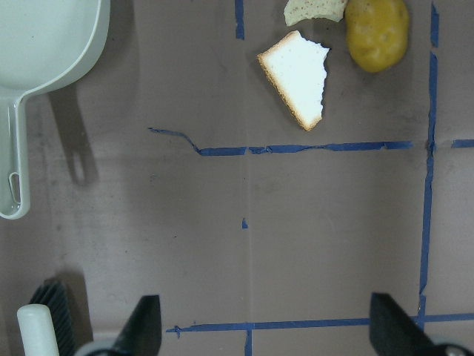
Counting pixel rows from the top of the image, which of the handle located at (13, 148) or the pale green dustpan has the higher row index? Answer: the handle
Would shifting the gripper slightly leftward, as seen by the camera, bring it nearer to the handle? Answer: yes
